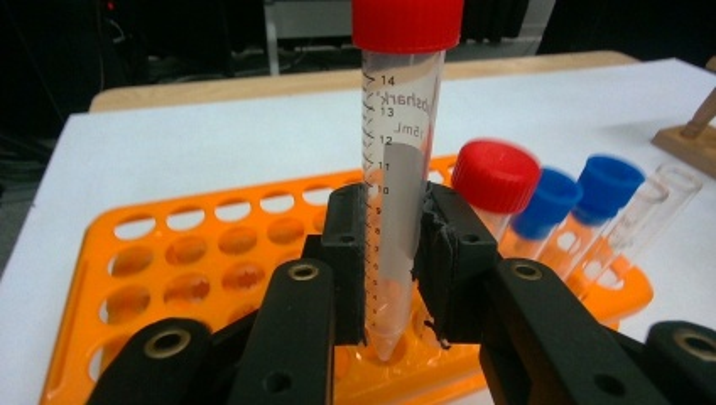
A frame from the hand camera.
depth reading for pixel (269, 132) ... 332 mm
camera range to pixel (600, 164) ... 116 mm
depth to the red-capped tube at (397, 169) ... 76 mm
depth to the orange rack at (171, 260) ... 167 mm
pixel (515, 43) z distance from camera ... 2511 mm
camera proximity pixel (659, 272) vs pixel (424, 117) ... Pixel (424, 117)
distance camera to pixel (189, 108) ... 353 mm
